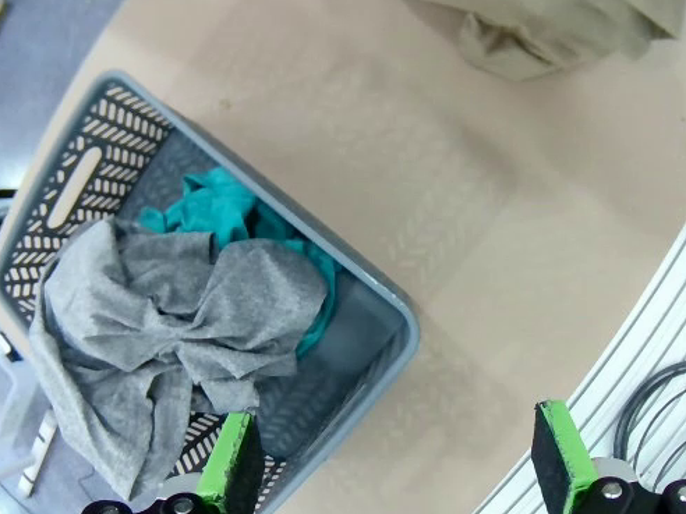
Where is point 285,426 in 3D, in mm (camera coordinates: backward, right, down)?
(-448, -55, 156)

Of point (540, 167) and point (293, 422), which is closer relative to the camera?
point (540, 167)

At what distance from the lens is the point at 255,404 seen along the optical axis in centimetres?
34.0

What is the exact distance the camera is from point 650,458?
1.667 feet

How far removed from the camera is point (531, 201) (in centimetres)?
40.2

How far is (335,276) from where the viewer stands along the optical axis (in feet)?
1.388

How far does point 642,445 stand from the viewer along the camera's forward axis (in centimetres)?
46.8

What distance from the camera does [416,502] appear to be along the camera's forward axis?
0.433m

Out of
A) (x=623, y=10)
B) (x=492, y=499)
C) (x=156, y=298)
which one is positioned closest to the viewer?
(x=623, y=10)

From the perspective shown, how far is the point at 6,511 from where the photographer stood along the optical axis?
1.662 metres

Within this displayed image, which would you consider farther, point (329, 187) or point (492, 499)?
point (492, 499)

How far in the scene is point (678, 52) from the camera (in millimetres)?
365

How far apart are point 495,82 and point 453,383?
263mm

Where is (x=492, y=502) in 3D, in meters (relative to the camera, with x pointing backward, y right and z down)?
(-0.557, 0.181, 0.305)

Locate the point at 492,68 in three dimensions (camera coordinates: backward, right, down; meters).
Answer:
(-0.393, 0.125, -0.159)

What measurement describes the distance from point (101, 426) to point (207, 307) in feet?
0.403

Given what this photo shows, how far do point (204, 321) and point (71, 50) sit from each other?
5.343 ft

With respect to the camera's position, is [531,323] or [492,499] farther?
[492,499]

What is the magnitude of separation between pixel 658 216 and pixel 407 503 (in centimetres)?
34.8

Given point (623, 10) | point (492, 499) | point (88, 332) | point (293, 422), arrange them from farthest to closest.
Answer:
point (492, 499), point (293, 422), point (88, 332), point (623, 10)

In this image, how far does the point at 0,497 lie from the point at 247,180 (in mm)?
2249

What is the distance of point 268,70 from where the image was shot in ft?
1.447

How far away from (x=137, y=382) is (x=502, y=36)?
0.396 m
